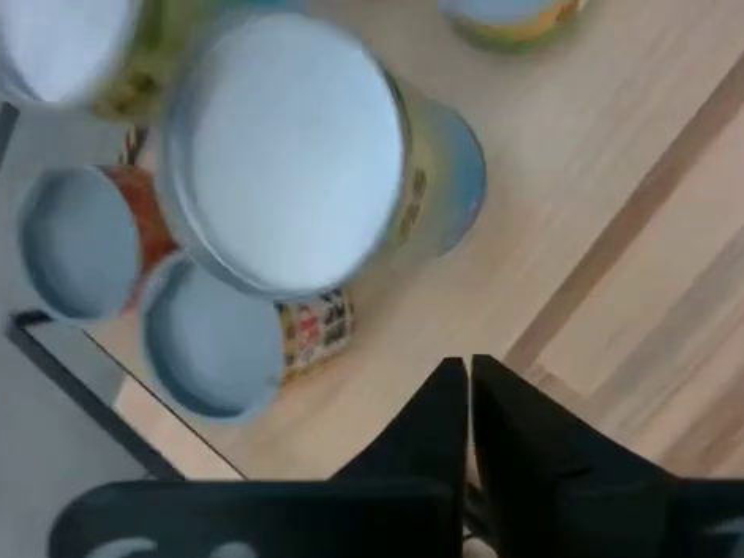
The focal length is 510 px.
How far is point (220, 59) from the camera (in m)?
0.119
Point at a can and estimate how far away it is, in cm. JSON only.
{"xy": [93, 234], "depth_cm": 20.0}
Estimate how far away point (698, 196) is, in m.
0.307
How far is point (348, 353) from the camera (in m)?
0.227
